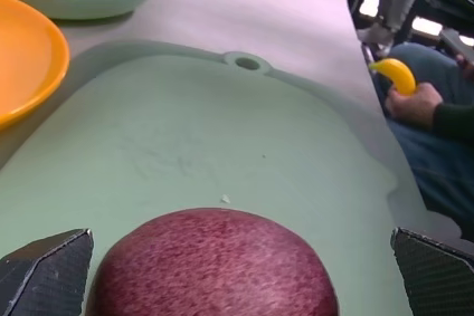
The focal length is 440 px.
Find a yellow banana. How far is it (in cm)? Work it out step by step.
Position in the image: (390, 68)
Edges: (380, 60), (414, 88)
Span in pixels = √((414 − 380)² + (88 − 60)²) = 44 px
Actual span ≈ 8.8 cm
Depth = focal length × actual span / span in pixels = 440 × 8.8 / 44 = 88.0 cm
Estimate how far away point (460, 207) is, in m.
0.83
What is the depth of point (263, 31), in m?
0.41
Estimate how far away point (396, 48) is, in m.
0.99
